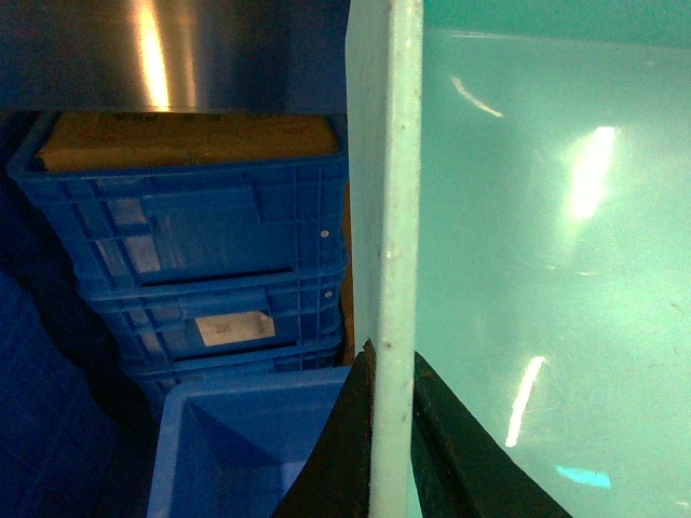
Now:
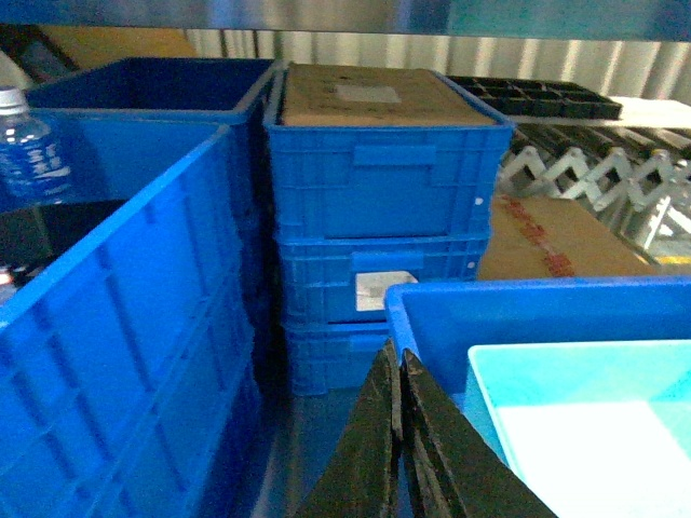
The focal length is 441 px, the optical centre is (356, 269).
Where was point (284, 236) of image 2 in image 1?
[87, 290]
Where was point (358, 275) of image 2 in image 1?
[196, 318]
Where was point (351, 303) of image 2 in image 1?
[196, 341]
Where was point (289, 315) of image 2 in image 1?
[125, 359]
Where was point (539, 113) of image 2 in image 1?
hidden
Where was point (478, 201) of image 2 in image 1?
[324, 233]
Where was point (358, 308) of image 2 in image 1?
[206, 343]
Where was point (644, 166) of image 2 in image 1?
hidden
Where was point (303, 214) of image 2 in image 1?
[104, 266]
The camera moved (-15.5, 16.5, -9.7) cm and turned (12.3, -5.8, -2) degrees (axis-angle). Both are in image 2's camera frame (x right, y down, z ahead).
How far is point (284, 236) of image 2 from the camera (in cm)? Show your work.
In image 1: (87, 290)
Lens distortion: small
Corrected for the turn = (87, 290) rotated by (-12.3, 5.8, 2) degrees = (136, 375)
Disparity in x = 136 - 284 = -148 px
Pixels from centre = 136 - 356 = -220 px
Depth = (focal length * move right - pixels from centre * move ahead) / disparity = (441 * (-15.5) - (-220) * (-9.7)) / (-148) = (-6835.5 - 2134) / (-148) = -8969.5 / (-148) = 60.6 cm
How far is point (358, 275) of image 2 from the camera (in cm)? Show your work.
In image 1: (196, 318)
Lens distortion: small
Corrected for the turn = (196, 318) rotated by (-12.3, 5.8, 2) degrees = (236, 410)
Disparity in y = 410 - 275 = 135 px
Pixels from centre = 410 - 269 = 141 px
Depth = (focal length * move down - pixels from centre * move ahead) / disparity = (441 * 16.5 - 141 * (-9.7)) / 135 = (7276.5 - (-1367.7)) / 135 = 8644.2 / 135 = 64.0 cm
